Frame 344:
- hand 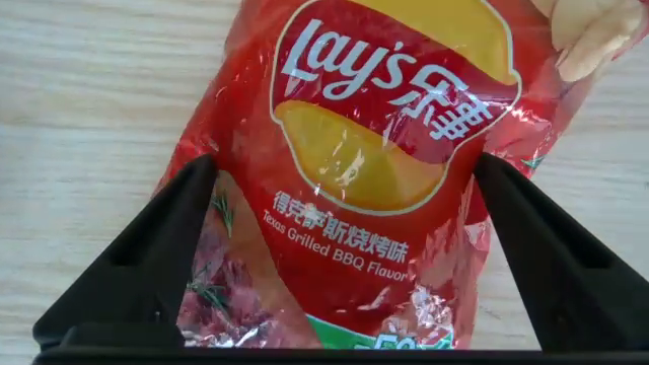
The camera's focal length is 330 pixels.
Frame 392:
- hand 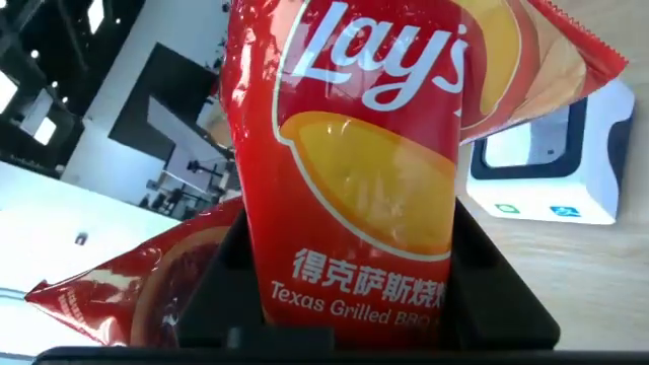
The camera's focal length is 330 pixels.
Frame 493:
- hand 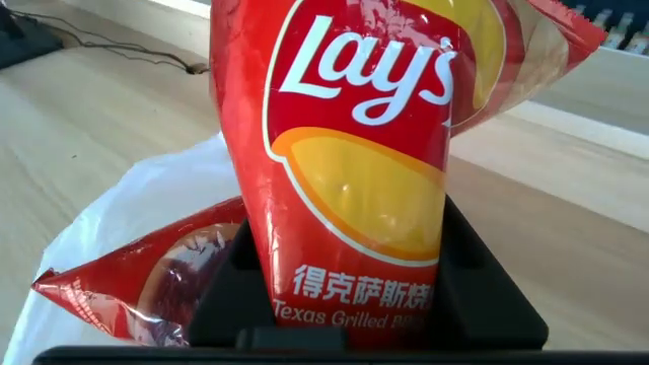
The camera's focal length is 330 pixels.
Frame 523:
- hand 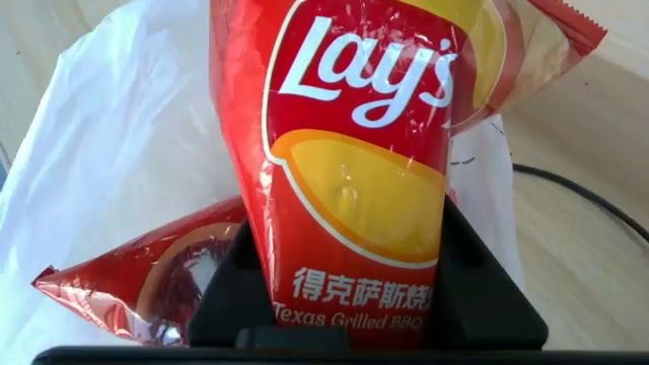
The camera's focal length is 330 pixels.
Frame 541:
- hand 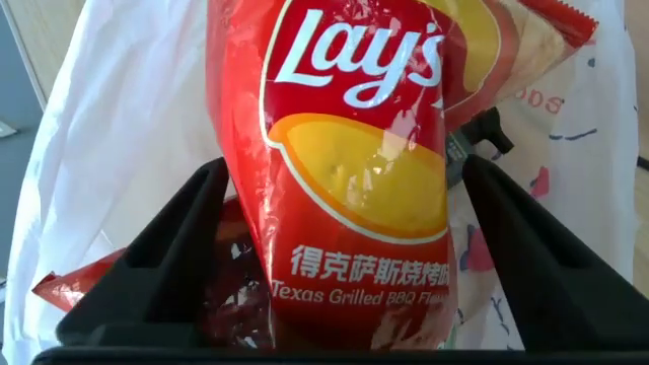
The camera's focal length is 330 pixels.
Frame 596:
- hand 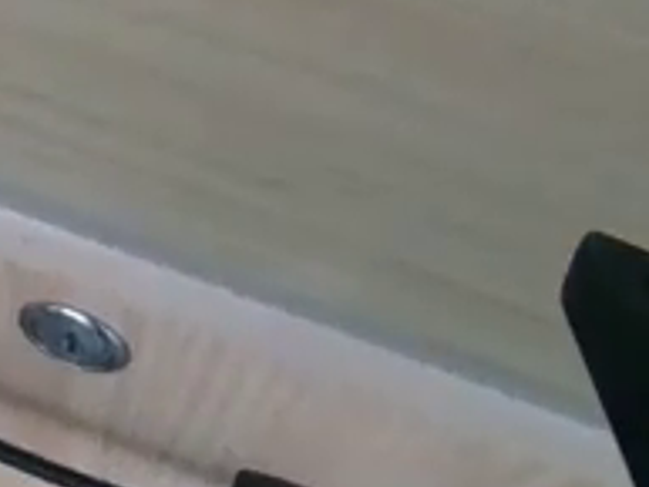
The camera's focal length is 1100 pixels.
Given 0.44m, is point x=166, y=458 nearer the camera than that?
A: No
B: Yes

B

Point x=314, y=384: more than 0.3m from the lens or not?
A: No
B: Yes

A

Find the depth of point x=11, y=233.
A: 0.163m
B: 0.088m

A

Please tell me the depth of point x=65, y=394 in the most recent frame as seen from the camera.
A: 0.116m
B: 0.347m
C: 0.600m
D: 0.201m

D

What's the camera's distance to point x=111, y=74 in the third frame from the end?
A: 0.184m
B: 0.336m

A

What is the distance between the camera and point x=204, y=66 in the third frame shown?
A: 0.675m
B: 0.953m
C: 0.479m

A

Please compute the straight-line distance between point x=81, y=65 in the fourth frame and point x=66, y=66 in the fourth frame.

0.007m

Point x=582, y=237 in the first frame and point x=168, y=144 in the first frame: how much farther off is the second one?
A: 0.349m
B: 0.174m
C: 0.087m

C

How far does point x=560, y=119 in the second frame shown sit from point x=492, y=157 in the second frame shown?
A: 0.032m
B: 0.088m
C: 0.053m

C

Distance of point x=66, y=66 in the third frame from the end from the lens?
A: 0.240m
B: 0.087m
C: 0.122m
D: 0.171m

D

